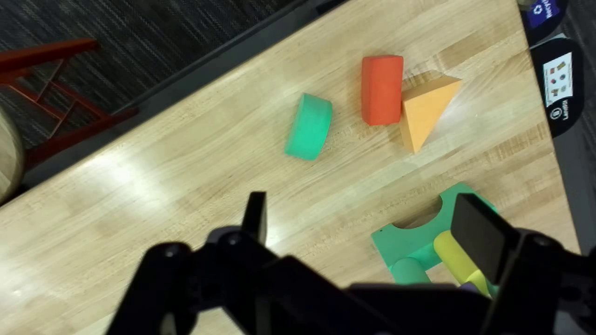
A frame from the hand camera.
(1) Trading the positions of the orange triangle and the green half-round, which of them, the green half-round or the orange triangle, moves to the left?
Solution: The orange triangle.
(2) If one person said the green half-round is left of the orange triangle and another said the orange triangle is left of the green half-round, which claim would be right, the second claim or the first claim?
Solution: The first claim.
